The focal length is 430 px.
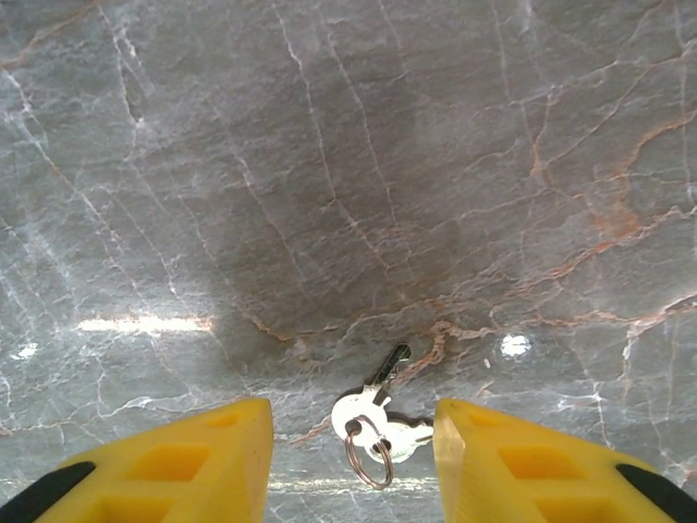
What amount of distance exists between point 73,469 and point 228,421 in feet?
0.082

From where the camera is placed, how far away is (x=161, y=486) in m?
0.059

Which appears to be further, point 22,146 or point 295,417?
point 295,417

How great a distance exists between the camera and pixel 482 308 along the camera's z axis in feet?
0.329

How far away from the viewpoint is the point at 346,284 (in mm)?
98

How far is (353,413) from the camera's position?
107mm

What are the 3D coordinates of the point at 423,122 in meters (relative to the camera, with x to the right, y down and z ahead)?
(0.014, -0.028, 0.087)

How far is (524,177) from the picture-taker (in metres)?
0.091

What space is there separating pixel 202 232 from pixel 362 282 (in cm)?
3.7

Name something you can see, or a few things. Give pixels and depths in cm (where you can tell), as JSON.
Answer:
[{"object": "key", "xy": [374, 390], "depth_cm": 10.6}, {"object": "thin wire ring", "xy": [368, 463]}]

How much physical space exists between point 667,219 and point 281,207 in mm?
86

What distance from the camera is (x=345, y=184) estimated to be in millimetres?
90

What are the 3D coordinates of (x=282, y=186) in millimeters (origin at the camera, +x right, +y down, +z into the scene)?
(-15, -15, 90)

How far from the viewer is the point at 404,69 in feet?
0.274

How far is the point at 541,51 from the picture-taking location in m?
0.083

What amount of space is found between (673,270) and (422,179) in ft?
0.210

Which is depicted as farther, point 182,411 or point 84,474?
point 182,411

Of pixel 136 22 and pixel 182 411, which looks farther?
pixel 182 411
